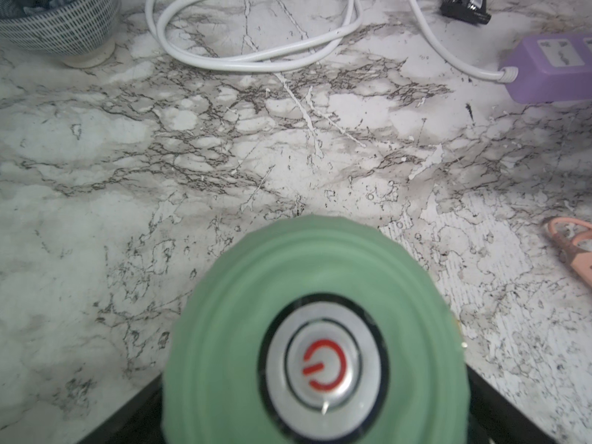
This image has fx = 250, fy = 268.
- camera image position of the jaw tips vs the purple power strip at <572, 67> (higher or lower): lower
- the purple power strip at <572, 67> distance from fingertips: 32.0 centimeters
